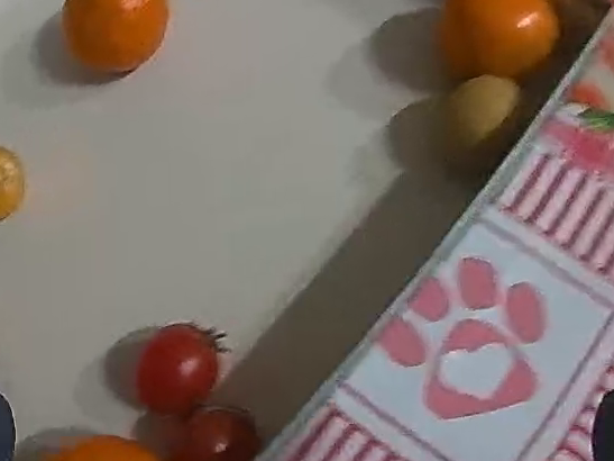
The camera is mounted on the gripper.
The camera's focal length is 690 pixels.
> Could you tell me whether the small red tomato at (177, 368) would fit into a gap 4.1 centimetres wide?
Yes
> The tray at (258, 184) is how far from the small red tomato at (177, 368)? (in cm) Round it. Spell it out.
Six centimetres
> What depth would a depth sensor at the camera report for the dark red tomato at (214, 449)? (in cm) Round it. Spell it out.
Sixteen centimetres
